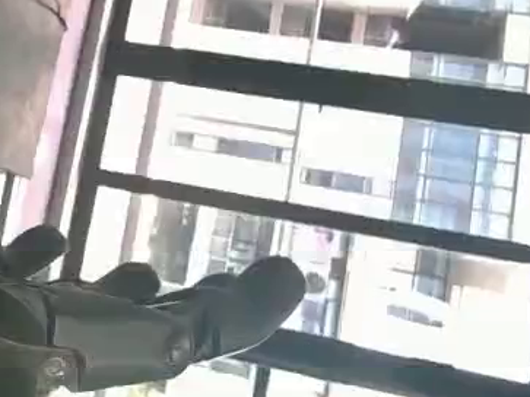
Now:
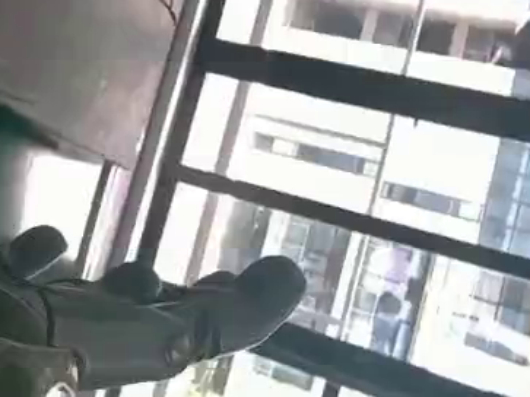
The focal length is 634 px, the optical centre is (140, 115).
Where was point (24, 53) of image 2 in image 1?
out of view
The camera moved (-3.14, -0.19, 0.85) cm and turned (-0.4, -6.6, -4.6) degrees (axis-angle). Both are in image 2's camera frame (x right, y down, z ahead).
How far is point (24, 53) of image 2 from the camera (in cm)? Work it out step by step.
Same point in image 1: out of view, so can't triangulate
Estimated depth ~ 43.6 cm
